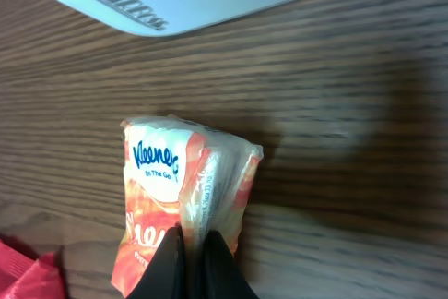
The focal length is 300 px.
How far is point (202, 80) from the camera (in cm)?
11.7
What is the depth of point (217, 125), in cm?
11.5
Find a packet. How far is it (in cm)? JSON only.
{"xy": [189, 169], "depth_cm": 9.0}
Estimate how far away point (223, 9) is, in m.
0.100
